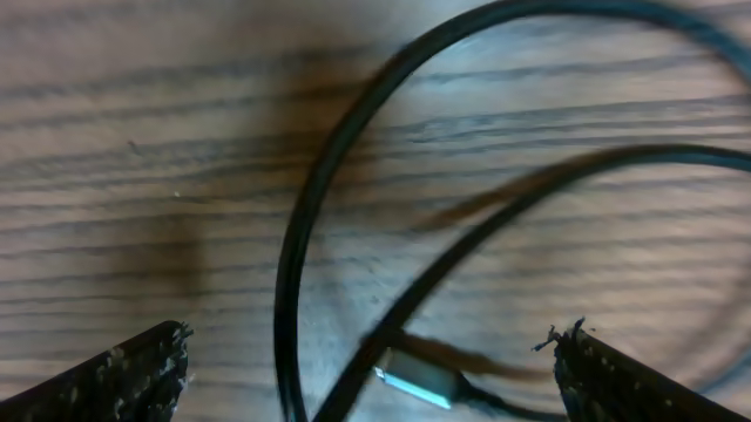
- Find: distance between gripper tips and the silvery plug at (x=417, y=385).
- 26mm
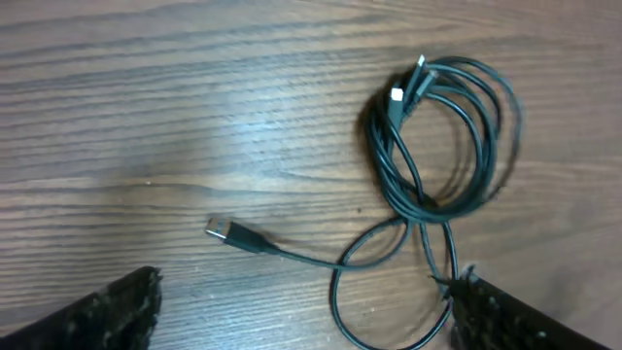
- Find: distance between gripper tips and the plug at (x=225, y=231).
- 135mm
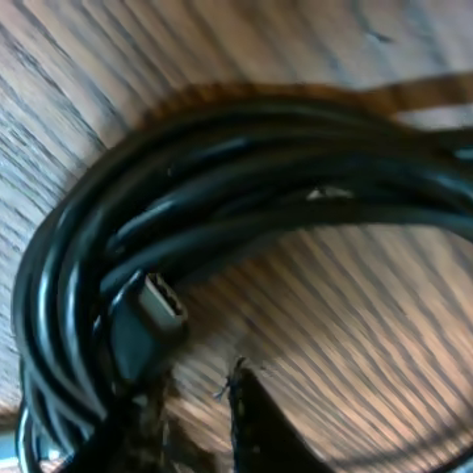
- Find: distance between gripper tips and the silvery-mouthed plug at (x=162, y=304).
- 28mm
